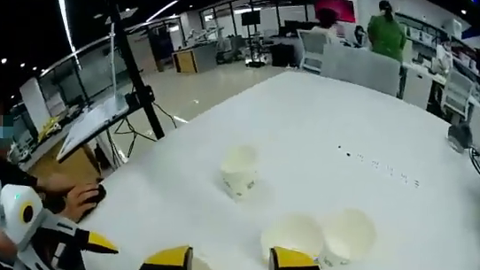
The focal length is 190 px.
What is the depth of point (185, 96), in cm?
303.5
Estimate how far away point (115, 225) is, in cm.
33.8
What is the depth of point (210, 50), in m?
4.027
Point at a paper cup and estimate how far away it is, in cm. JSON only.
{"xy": [239, 165], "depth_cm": 30.6}
